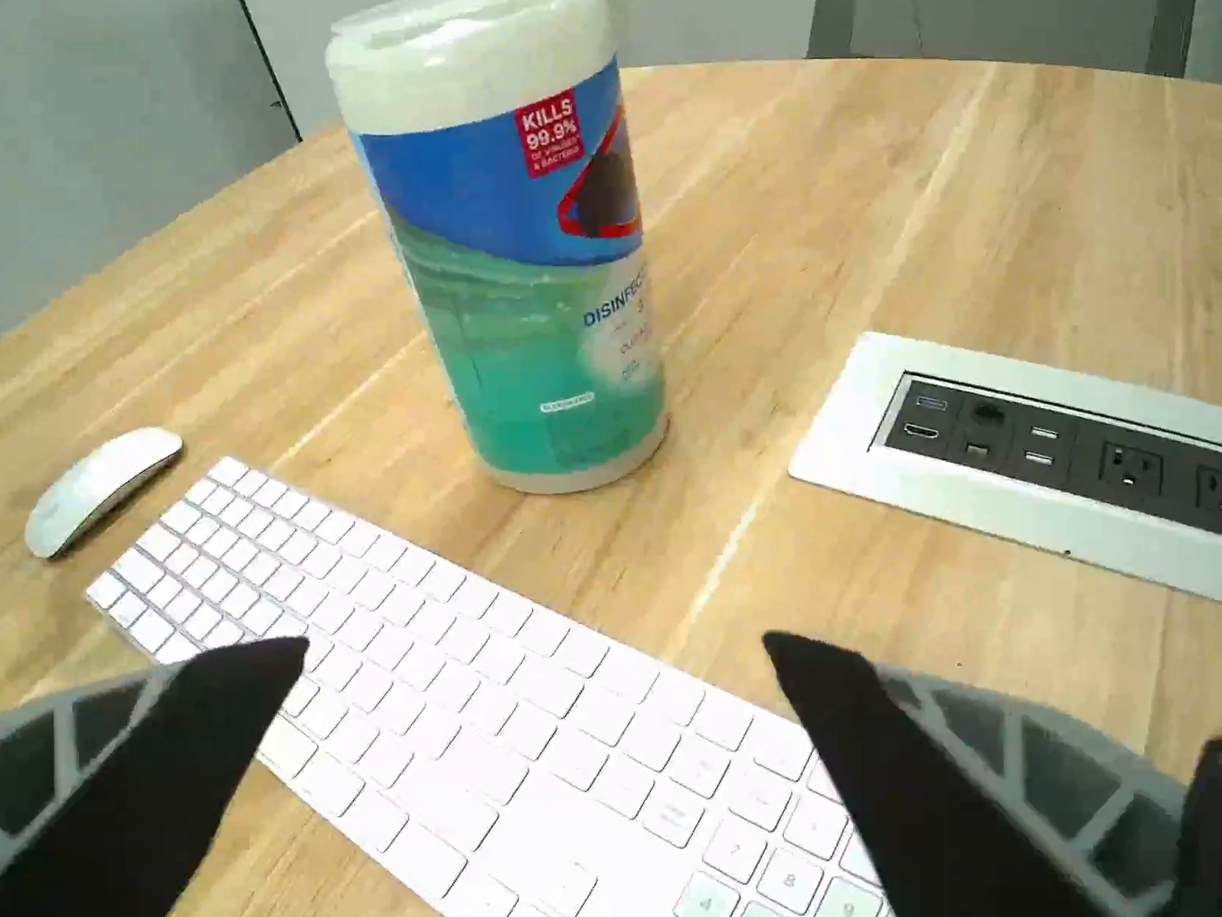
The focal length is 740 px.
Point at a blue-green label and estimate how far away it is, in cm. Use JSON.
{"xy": [509, 283], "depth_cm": 28.4}
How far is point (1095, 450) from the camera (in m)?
0.310
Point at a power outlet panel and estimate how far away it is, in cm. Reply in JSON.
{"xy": [1079, 478], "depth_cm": 30.1}
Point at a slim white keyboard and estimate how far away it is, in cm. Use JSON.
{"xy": [518, 729], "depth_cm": 27.3}
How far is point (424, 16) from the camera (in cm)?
23.9
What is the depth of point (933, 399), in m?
0.355
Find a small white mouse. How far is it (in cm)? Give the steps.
Position in the image: (100, 490)
Opposite edges: (26, 543), (165, 429)
Apparent size = √((165 - 26)² + (543 - 429)²) = 180 px
Real size ≈ 11.0 cm
Depth = focal length · real size / apparent size = 740 · 11.0 / 180 = 45.2 cm
